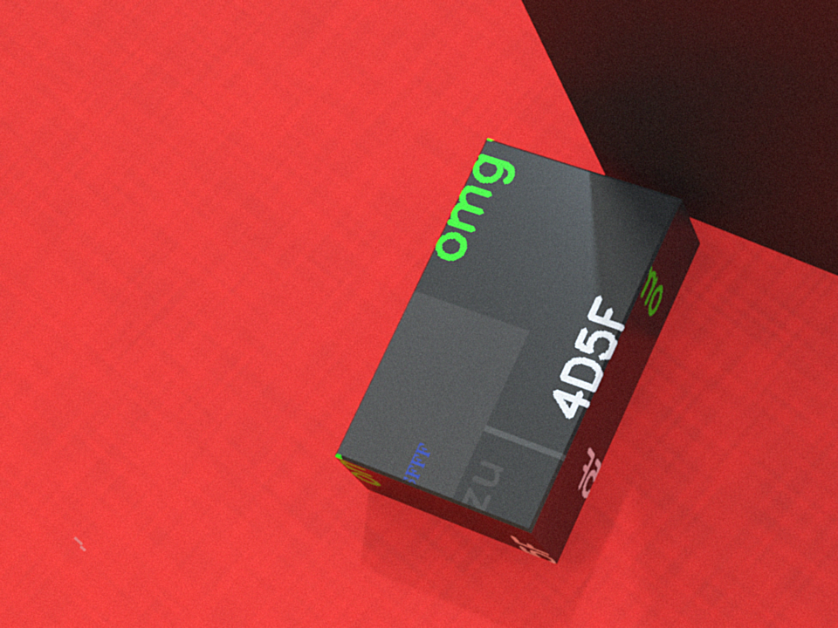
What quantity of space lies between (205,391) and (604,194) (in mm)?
128

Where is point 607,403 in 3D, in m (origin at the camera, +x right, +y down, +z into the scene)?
(0.048, 0.023, 0.569)

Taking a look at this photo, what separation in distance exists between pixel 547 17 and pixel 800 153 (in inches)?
2.62

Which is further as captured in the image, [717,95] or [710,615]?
[710,615]

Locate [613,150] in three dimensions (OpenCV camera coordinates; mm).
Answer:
(51, -43, 583)

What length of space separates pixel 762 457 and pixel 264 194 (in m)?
0.166

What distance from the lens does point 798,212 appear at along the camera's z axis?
0.555 metres

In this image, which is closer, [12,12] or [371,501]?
[371,501]

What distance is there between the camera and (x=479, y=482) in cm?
55.7

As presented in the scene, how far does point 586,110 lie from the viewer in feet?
1.855

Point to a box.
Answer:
(521, 348)

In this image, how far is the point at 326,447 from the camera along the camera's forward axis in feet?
1.988

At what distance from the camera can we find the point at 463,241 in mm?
583

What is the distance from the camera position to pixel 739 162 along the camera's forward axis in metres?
0.544

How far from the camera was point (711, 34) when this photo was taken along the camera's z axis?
0.481m

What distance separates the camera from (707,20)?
475 mm

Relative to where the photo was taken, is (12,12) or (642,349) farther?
(12,12)

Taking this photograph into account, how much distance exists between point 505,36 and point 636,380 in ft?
0.378
